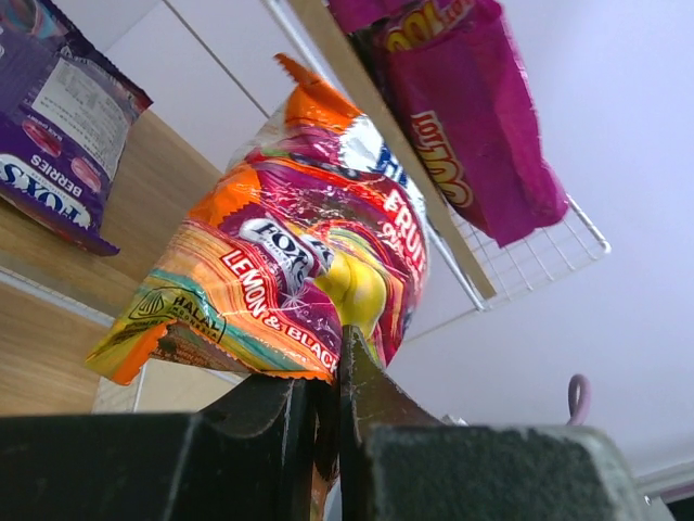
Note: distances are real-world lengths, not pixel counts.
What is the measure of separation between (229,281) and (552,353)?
26.25 inches

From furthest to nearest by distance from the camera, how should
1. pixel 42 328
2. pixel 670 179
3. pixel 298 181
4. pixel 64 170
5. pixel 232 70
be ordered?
pixel 232 70
pixel 670 179
pixel 42 328
pixel 64 170
pixel 298 181

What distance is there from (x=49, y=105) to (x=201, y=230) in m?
0.159

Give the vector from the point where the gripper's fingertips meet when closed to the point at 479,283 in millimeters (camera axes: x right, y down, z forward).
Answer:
(80, -13, 94)

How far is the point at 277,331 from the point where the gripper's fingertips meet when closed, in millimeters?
53

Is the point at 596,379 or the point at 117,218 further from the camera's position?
the point at 596,379

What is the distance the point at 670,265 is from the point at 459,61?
58.0 centimetres

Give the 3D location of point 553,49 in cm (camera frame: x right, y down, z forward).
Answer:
(25.4, -27.3, 53.2)

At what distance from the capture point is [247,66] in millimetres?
636

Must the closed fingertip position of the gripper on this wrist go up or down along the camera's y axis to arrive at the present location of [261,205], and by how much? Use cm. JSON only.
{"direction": "up", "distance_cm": 4.1}

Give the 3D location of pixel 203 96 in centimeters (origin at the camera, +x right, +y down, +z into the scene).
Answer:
(-23.7, -26.4, 66.0)

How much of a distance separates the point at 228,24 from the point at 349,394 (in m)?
0.692

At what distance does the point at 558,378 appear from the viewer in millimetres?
663

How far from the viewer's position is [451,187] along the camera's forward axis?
237mm

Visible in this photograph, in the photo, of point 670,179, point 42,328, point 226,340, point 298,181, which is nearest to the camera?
point 226,340

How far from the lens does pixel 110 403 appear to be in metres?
0.417

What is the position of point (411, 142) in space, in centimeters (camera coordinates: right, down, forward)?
(3.0, -6.3, 21.9)

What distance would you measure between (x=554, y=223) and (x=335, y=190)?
6.51 inches

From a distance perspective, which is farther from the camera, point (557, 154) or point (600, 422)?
point (600, 422)

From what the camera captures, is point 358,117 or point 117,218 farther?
point 117,218

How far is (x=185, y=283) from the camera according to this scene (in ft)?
0.302

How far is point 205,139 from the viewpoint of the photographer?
67.5 centimetres

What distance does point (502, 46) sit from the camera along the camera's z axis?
0.172 m

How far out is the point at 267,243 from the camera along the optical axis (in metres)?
0.108

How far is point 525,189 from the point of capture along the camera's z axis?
227 millimetres

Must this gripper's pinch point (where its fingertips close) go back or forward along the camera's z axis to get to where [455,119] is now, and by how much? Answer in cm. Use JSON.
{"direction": "forward", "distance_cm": 5.5}
